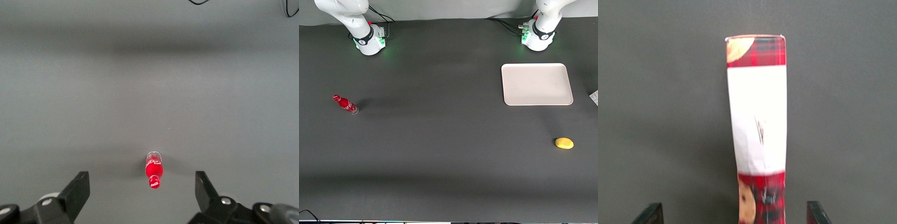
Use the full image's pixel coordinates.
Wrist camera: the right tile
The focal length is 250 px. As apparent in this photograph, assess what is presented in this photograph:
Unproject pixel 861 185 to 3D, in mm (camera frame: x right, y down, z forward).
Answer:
(125, 81, 265)

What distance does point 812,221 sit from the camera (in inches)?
5.04

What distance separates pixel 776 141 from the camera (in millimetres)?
178

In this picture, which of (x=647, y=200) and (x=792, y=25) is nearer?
(x=792, y=25)

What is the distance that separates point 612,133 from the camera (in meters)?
0.263

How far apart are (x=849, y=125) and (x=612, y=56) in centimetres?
25.5

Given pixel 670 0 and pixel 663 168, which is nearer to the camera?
pixel 670 0

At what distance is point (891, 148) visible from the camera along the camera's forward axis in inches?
10.23

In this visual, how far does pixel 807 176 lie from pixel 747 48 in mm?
162

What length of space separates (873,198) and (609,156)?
295 millimetres

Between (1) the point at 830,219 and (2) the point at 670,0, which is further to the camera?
(1) the point at 830,219

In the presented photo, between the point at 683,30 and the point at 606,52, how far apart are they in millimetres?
82

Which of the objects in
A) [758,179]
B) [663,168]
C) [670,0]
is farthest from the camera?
[663,168]

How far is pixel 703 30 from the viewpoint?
24.9 centimetres

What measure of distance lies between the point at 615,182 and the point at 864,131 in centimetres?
27.7

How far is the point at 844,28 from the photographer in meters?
0.246

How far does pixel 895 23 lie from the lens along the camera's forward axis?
244mm

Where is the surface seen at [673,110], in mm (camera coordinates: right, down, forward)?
(-77, -1, 259)

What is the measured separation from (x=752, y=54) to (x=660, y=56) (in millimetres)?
123

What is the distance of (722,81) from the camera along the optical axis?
254 mm

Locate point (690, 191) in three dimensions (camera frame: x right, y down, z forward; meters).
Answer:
(-0.063, 0.088, 0.269)

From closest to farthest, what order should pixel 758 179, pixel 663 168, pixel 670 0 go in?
pixel 758 179 < pixel 670 0 < pixel 663 168

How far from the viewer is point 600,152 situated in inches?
10.46
